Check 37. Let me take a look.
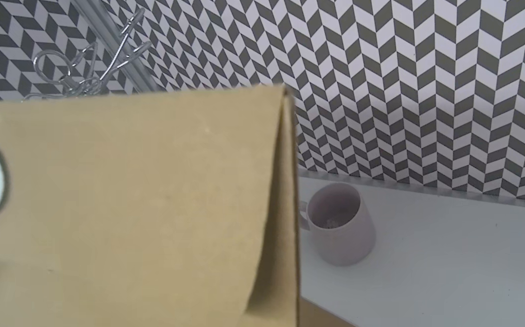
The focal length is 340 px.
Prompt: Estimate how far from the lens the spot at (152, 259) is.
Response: 0.102 meters

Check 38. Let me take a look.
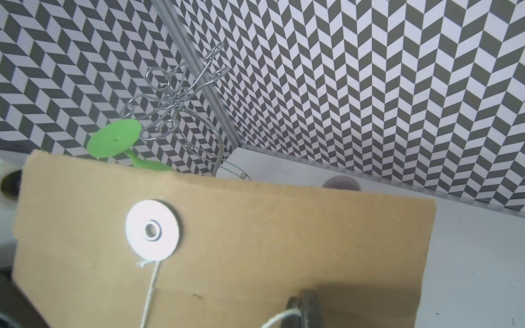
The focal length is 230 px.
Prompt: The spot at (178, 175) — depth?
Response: 0.110 meters

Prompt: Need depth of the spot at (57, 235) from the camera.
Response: 0.128 meters

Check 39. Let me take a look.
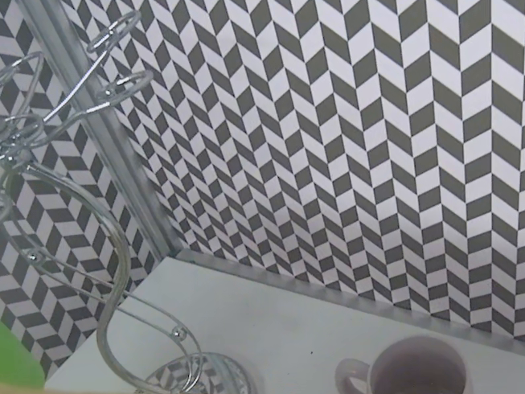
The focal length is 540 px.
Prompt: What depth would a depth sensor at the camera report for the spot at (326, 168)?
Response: 0.573 meters

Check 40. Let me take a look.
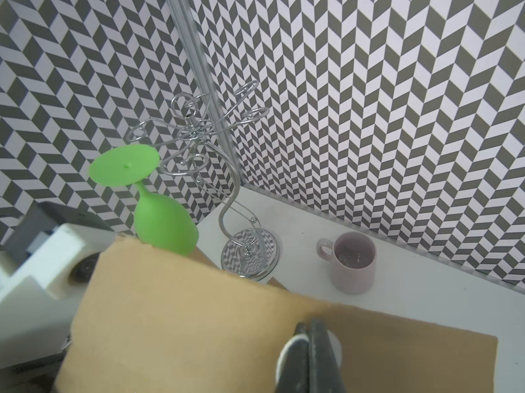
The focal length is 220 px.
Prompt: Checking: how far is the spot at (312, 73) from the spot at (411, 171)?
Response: 0.268 meters

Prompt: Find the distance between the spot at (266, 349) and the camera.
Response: 0.089 meters

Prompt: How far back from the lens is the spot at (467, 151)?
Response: 0.321 meters

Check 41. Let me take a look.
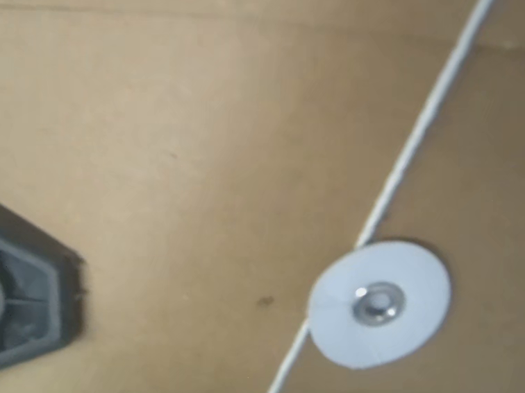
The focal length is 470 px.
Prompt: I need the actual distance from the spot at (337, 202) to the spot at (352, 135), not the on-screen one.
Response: 0.010 meters

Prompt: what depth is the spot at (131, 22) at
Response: 0.072 meters

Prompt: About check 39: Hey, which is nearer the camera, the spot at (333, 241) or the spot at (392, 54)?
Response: the spot at (392, 54)

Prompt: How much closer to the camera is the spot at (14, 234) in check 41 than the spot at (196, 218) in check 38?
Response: 0.031 meters

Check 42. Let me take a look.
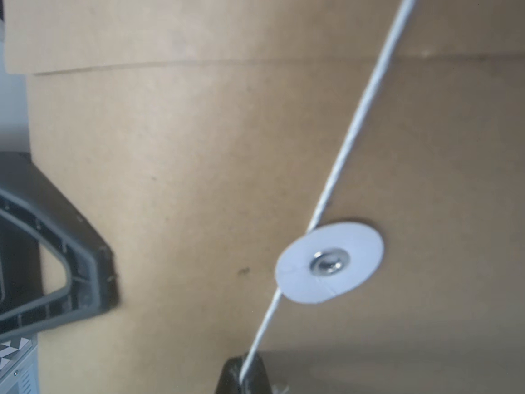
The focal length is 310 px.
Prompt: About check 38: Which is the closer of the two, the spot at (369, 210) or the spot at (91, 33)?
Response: the spot at (369, 210)

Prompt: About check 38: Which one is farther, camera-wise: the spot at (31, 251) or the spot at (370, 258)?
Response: the spot at (31, 251)

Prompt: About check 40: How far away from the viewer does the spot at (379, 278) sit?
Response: 0.458 meters

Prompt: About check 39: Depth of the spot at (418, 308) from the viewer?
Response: 0.602 meters

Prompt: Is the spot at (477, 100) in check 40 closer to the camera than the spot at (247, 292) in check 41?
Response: no

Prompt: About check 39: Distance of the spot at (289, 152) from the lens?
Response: 0.596 meters

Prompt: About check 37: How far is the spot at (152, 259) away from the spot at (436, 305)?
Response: 0.437 meters

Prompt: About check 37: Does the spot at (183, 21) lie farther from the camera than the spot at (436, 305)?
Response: yes

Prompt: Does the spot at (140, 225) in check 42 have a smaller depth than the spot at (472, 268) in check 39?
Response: yes

